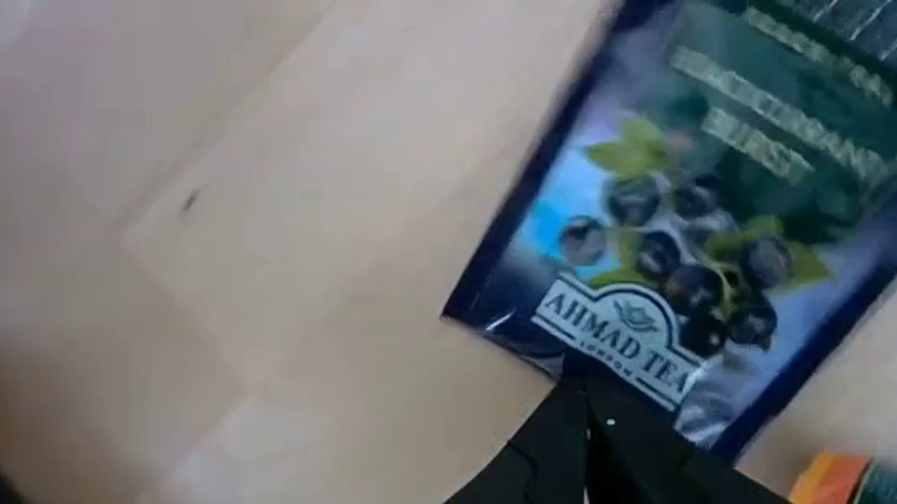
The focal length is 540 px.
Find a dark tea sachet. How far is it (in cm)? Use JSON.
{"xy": [751, 168], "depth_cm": 10.5}
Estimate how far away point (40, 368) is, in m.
0.129
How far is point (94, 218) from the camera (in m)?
0.127
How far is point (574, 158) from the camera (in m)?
0.110
